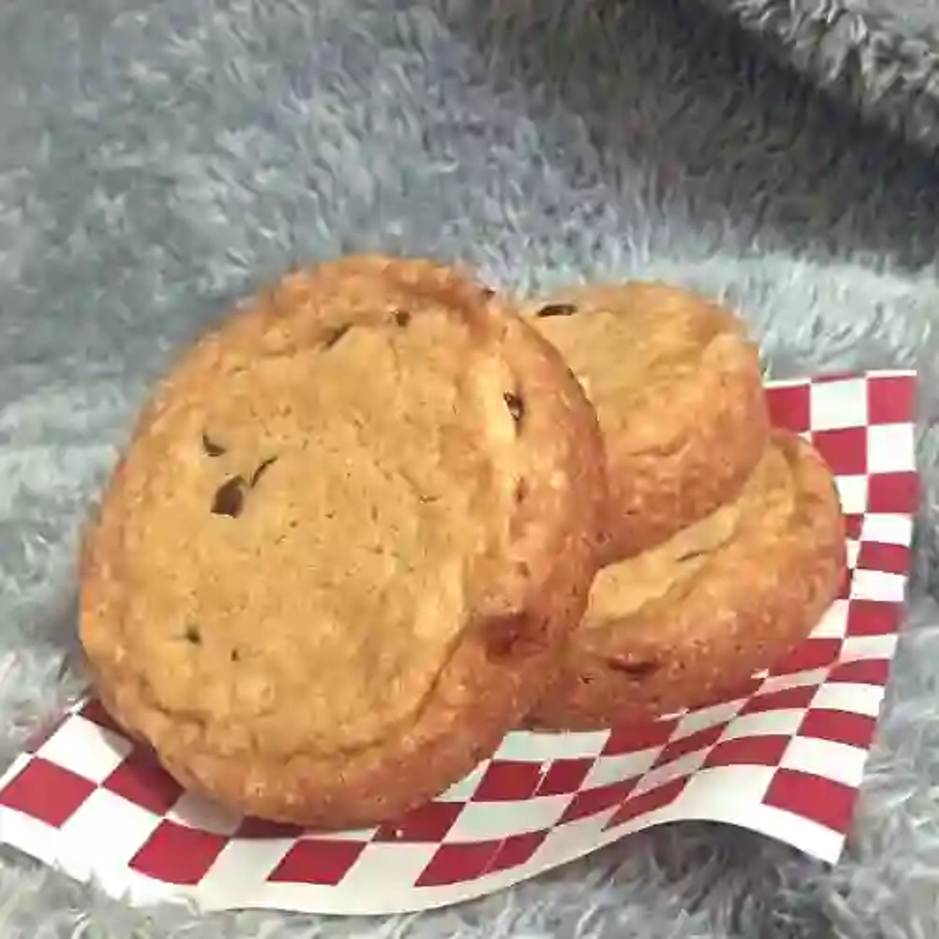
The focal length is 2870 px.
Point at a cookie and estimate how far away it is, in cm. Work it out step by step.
Location: (346, 543)
Edge pixels: (205, 791), (487, 290)
Size in the image = √((487 - 205)² + (791 - 290)²) = 575 px
True size ≈ 7.7 cm
Distance from the camera = focal length · true size / size in the image = 2870 · 7.7 / 575 = 38.4 cm
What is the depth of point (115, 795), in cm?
39.1
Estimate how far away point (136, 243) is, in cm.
49.5
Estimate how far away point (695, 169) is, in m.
0.507
